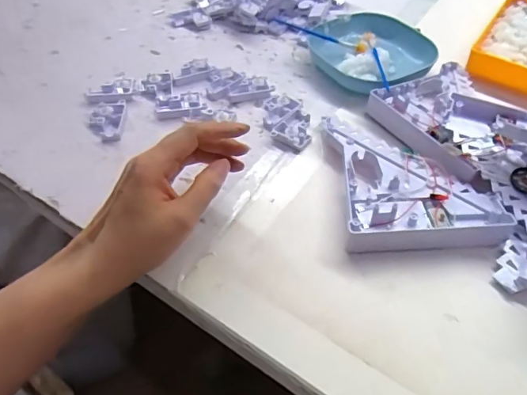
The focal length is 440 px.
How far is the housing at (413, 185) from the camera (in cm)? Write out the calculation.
Edges: (321, 130), (516, 224)
Physical size ≈ 19.8 cm
Apparent size = √((516 − 321)² + (224 − 130)²) = 216 px
Distance = focal length × physical size ÷ apparent size = 440 × 19.8 ÷ 216 = 40.3 cm
